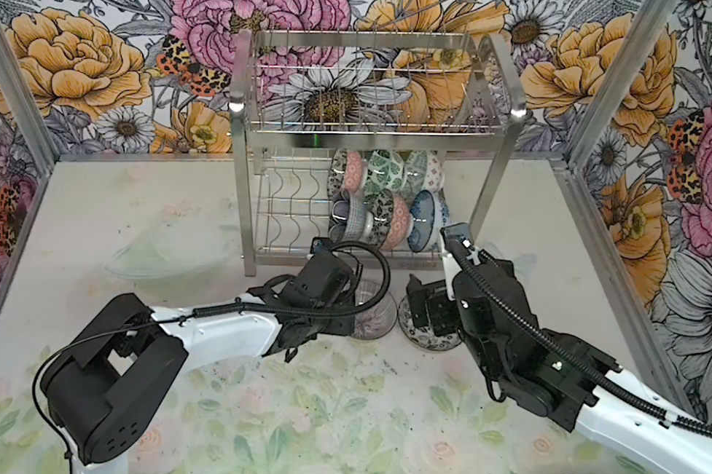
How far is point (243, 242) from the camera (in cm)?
95.7
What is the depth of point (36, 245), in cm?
106.7
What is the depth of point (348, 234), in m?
0.972
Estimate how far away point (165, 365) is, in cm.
48.3
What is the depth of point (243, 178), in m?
0.841
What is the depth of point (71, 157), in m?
1.255
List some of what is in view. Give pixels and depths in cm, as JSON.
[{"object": "green leaf pattern bowl", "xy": [383, 166], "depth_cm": 112.8}]
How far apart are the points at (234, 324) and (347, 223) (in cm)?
41.7
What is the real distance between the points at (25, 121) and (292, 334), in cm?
80.1
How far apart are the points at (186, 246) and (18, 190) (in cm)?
37.7
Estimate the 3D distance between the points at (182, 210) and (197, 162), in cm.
15.3
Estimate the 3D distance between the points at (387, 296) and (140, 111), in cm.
70.1
